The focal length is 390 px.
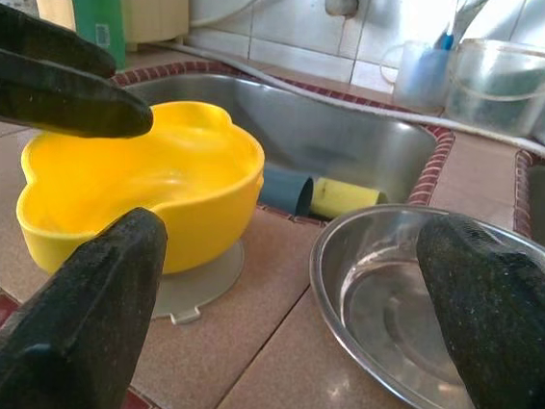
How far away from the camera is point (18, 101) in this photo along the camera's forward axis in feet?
0.42

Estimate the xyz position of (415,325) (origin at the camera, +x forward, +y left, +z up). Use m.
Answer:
(0.196, -0.072, -0.061)

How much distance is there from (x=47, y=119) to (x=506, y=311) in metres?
0.15

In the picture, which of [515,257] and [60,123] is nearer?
[515,257]

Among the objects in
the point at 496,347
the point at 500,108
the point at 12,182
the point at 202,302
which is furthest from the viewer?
the point at 500,108

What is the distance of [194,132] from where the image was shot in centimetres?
23.8

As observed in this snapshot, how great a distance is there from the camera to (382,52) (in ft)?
1.88

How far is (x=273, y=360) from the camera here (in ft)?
0.54

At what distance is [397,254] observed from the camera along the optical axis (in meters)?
0.22

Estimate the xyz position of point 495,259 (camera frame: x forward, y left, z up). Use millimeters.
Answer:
(74, -42, -10)

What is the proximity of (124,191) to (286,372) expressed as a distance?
0.13 m

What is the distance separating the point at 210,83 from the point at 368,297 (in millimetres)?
499

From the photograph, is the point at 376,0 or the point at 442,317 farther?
the point at 376,0

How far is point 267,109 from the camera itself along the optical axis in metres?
0.60

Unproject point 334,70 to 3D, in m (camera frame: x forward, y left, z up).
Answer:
(0.616, -0.098, 0.212)

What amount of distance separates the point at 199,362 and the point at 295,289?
6.6cm

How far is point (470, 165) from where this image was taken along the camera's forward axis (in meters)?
0.38

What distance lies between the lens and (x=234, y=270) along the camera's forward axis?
0.21 meters

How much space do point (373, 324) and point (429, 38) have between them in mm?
484

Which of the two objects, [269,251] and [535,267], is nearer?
[535,267]

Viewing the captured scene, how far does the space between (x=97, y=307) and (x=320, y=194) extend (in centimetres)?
50.7

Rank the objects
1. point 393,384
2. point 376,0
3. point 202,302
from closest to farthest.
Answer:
point 393,384
point 202,302
point 376,0

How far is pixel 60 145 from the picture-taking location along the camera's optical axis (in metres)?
0.18
